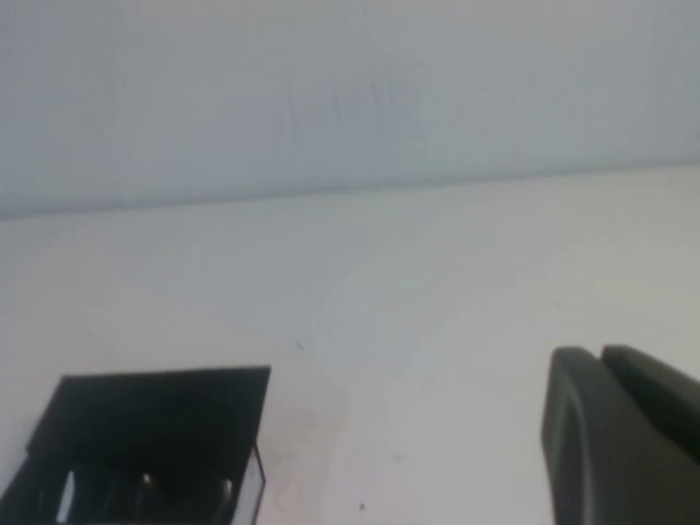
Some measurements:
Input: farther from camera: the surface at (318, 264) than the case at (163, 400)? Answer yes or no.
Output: Yes
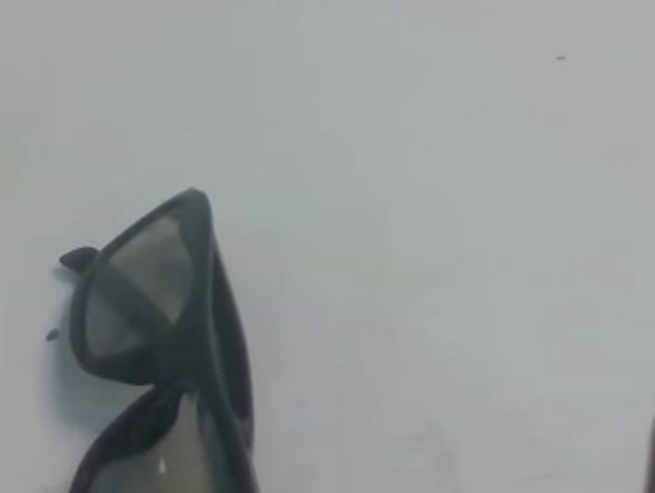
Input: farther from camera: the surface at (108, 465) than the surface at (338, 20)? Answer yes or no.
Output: No
